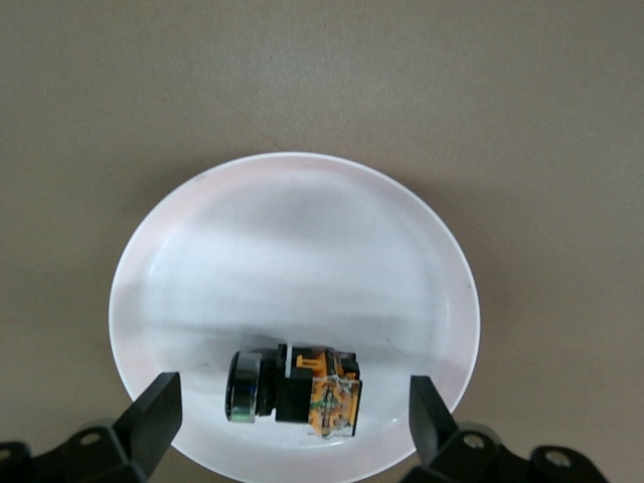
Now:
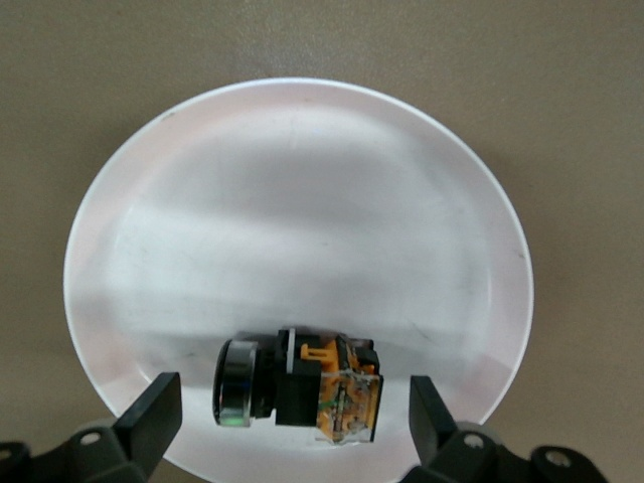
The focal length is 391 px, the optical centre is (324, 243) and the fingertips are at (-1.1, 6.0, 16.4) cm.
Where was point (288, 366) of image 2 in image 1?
[286, 372]
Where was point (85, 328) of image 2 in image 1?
[121, 342]
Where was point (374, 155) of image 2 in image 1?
[356, 206]
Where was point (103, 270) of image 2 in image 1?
[138, 294]
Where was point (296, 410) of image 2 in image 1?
[292, 408]
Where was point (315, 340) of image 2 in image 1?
[308, 352]
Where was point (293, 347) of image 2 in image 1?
[290, 357]
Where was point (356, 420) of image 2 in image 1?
[340, 417]
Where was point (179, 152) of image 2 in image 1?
[205, 202]
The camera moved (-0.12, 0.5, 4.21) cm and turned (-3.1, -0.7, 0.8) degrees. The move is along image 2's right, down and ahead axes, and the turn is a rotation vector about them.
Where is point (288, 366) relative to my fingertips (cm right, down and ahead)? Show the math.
In image 1: (286, 372)
Lens distortion: small
Corrected for the turn = (286, 372) rotated by (3.1, 0.7, -0.8) degrees = (293, 349)
Disparity in y = 349 - 366 = -17 px
Pixels from centre = 349 - 243 = 106 px
Depth = (focal length · move down - pixels from centre · move ahead) / disparity = (391 · 0.5 - 106 · 4.21) / (-17) = (195.5 - 446.26) / (-17) = -250.76 / (-17) = 14.8 cm
Right of the camera = (x - centre x) · depth / focal length = (288 - 324) · 14.8 / 391 = -1.4 cm
Down from the camera = (y - centre y) · depth / focal length = (366 - 243) · 14.8 / 391 = 4.7 cm
Offset = (right, down, depth) - fingertips = (-1.4, 4.7, 14.8) - (-1.1, 6.0, 16.4) = (-0.3, -1.3, -1.6) cm
If I closed now, would that point be between the fingertips? maybe
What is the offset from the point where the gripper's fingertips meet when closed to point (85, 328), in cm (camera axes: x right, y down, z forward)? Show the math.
In image 1: (121, 342)
Lens distortion: small
Corrected for the turn = (121, 342) rotated by (3.1, 0.7, -0.8) degrees = (131, 322)
Disparity in x = 131 - 85 = 46 px
Pixels from centre = 131 - 324 = -193 px
Depth = (focal length · move right - pixels from centre · move ahead) / disparity = (391 · (-0.12) - (-193) · 4.21) / 46 = (-46.92 - (-812.53)) / 46 = 765.61 / 46 = 16.6 cm
Right of the camera ≈ -10.3 cm
Down from the camera ≈ 3.7 cm
Offset = (right, down, depth) - fingertips = (-10.3, 3.7, 16.6) - (-1.1, 6.0, 16.4) = (-9.2, -2.3, 0.2) cm
If I closed now, would that point be between the fingertips? no
